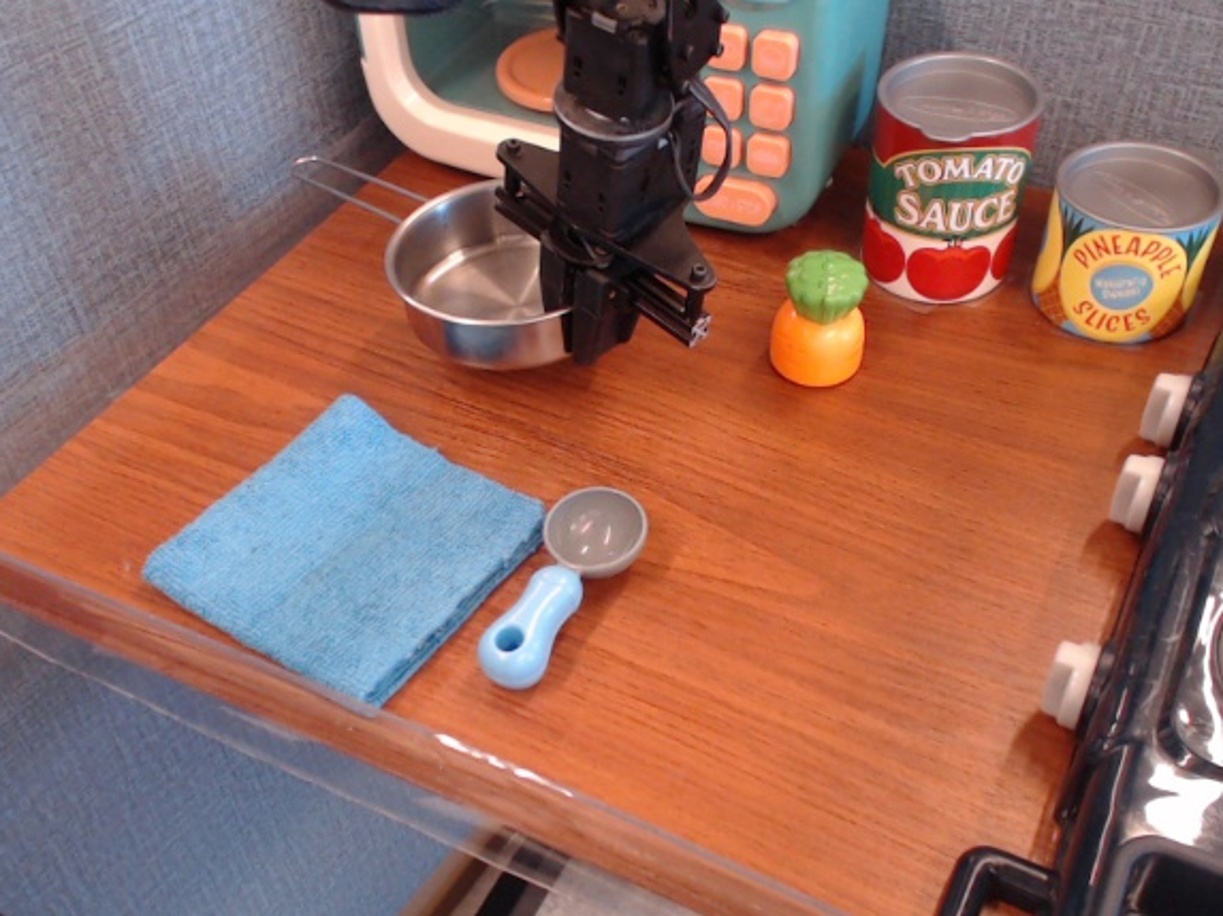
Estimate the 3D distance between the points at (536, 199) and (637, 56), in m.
0.102
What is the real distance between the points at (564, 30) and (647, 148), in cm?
4.6
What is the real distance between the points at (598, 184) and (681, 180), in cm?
3.9
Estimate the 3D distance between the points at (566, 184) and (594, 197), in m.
0.013
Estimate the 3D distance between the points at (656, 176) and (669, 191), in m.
0.014
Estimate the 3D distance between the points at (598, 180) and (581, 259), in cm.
4.7
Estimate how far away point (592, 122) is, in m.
0.418
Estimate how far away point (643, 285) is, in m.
0.467
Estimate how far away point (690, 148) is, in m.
0.456
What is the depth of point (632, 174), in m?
0.437
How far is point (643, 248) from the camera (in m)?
0.452
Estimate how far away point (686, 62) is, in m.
0.409
